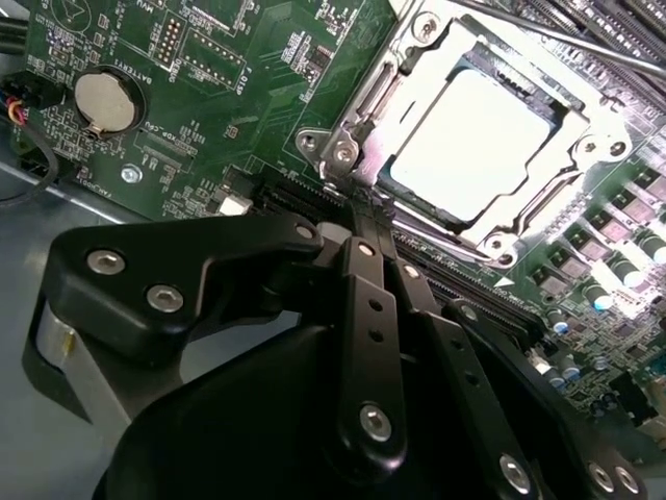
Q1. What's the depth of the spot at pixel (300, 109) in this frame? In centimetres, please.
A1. 14.2cm

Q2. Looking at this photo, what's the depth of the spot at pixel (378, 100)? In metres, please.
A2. 0.134m

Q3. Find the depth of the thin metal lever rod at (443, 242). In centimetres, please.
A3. 16.6cm

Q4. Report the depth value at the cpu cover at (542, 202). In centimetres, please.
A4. 15.3cm

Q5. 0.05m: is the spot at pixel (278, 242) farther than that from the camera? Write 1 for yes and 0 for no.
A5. 1

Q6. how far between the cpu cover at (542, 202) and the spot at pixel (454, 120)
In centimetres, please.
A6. 4.9cm

